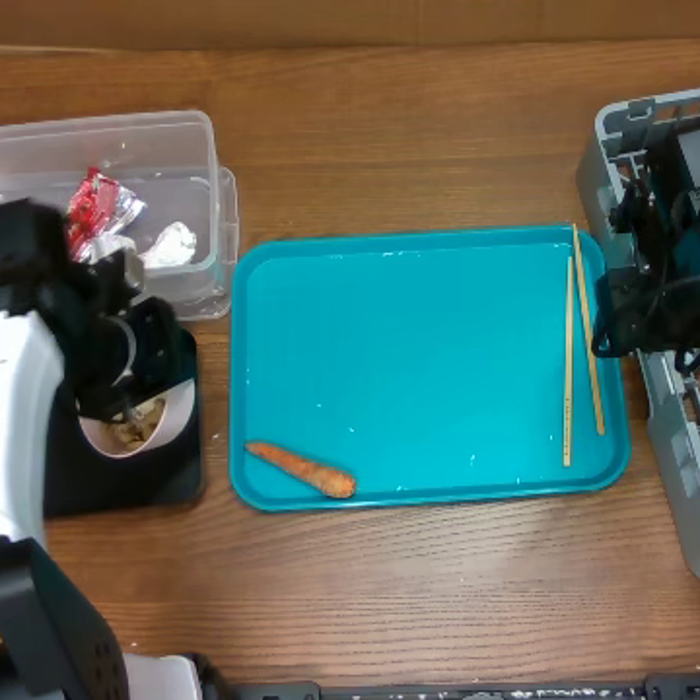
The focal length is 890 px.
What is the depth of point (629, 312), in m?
0.693
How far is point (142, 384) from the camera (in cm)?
72.2
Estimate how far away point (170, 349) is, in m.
0.718
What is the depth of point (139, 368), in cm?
71.4
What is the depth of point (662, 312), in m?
0.673
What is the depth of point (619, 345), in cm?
69.3
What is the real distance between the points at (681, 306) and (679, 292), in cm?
1.1
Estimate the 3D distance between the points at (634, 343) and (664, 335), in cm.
2.6
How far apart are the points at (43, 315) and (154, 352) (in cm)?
16.6
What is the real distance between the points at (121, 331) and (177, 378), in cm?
7.0
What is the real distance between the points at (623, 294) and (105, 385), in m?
0.414
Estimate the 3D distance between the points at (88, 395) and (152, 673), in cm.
24.3
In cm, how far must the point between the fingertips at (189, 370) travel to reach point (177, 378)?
7.8
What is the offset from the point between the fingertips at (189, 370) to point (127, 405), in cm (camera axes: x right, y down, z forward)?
-3.0, 2.7, -8.2
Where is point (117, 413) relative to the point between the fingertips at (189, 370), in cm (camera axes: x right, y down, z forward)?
-4.0, 3.4, -7.5
